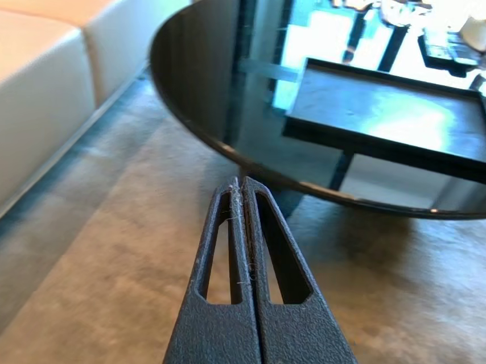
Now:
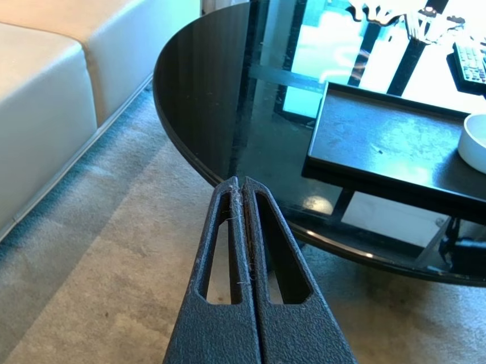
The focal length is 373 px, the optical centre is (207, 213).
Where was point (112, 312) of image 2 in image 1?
[113, 275]
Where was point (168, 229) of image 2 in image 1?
[163, 203]
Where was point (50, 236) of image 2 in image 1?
[53, 210]
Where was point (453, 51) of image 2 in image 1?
[422, 33]
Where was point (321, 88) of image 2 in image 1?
[301, 63]
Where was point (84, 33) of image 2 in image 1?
[83, 18]
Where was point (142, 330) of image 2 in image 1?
[141, 290]
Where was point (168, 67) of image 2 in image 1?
[161, 48]
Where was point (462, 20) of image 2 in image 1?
[429, 6]
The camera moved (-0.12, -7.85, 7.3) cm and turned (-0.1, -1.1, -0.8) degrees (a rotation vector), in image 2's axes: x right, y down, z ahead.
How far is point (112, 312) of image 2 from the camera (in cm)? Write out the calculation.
Match in image 1: (113, 275)
Lens distortion: small
Corrected for the turn = (113, 275) rotated by (0.1, 1.1, 0.8) degrees = (120, 273)
Parallax in y = 273 − 312 = -39 px
Pixels from centre = 273 − 213 = 60 px
Depth = (focal length × move down − pixels from centre × move ahead) / parallax = (373 × (-7.85) − 60 × 7.3) / (-39) = (-2928.05 − 438) / (-39) = -3366.05 / (-39) = 86.3 cm
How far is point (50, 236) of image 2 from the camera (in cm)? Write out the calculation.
Match in image 1: (53, 210)
Lens distortion: small
Corrected for the turn = (53, 210) rotated by (0.1, 1.1, 0.8) degrees = (61, 207)
Parallax in y = 207 − 236 = -29 px
Pixels from centre = 207 − 213 = -6 px
Depth = (focal length × move down − pixels from centre × move ahead) / parallax = (373 × (-7.85) − (-6) × 7.3) / (-29) = (-2928.05 − (-43.8)) / (-29) = -2884.25 / (-29) = 99.5 cm
